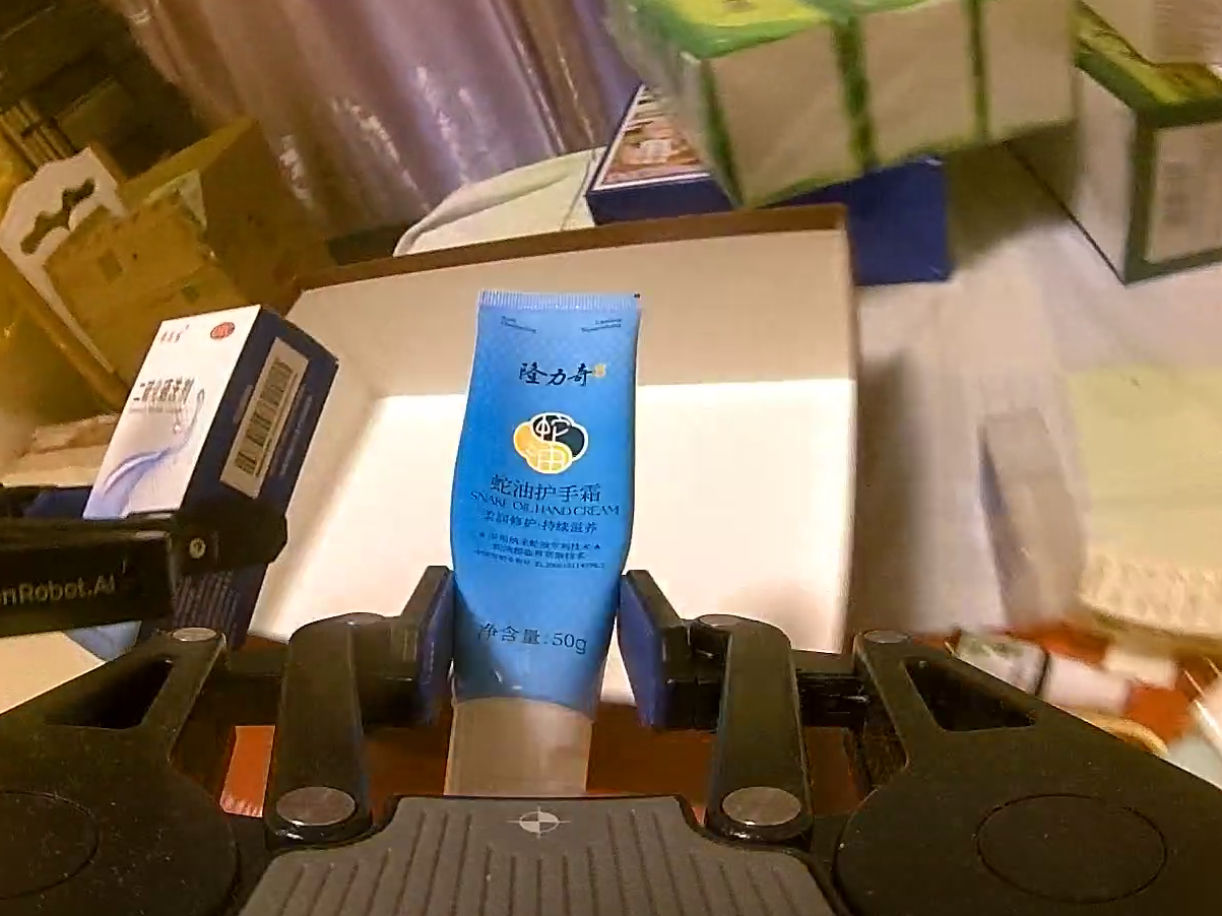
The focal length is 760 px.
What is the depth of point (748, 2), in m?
0.38
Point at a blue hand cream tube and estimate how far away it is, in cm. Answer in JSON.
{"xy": [541, 502], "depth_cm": 13.8}
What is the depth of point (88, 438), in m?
1.30
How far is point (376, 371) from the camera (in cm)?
52.4
